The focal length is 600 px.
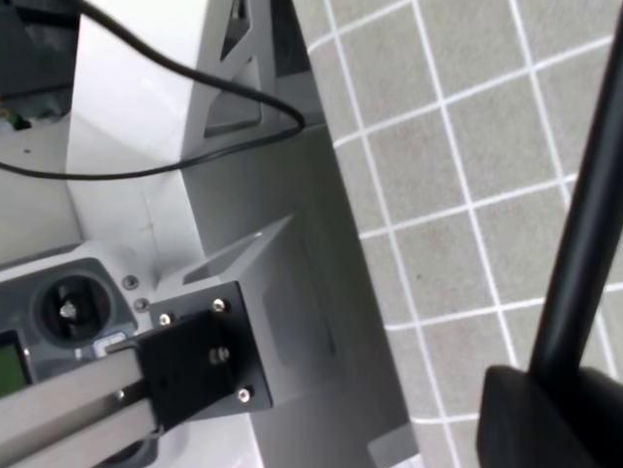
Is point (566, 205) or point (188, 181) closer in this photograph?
point (566, 205)

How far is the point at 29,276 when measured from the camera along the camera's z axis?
40.2 cm

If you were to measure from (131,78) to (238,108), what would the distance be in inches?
3.51

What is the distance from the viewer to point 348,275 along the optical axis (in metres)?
0.604

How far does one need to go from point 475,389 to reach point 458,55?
6.02 inches

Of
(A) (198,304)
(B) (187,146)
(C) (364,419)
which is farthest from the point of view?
(C) (364,419)

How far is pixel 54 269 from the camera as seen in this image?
0.406 meters

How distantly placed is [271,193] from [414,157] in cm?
26.3

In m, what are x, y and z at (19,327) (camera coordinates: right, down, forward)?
(-0.198, 0.063, 0.405)

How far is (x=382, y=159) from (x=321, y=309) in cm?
28.0

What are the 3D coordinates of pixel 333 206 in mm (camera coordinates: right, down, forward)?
(22, -27, 607)

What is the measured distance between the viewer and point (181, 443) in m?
0.476

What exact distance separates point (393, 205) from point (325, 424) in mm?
305

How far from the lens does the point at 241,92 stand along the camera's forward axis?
18.05 inches

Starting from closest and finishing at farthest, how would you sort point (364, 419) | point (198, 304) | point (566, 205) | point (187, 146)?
point (566, 205), point (198, 304), point (187, 146), point (364, 419)

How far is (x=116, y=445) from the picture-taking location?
254 mm

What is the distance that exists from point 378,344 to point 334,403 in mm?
97

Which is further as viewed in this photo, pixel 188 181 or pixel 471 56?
pixel 188 181

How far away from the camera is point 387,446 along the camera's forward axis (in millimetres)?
577

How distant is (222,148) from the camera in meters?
0.489

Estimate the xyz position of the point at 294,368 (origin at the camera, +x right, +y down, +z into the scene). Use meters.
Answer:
(-0.011, 0.087, 0.383)

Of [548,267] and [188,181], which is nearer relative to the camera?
[548,267]

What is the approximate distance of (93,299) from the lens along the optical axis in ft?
1.360
